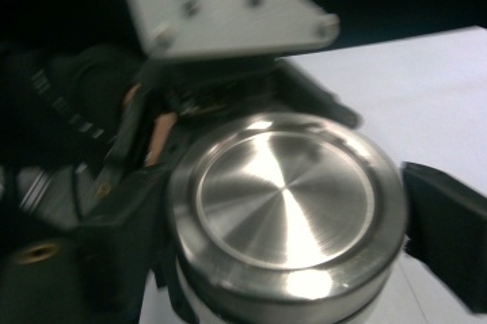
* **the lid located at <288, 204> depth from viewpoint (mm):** 79
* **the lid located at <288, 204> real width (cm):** 6.2
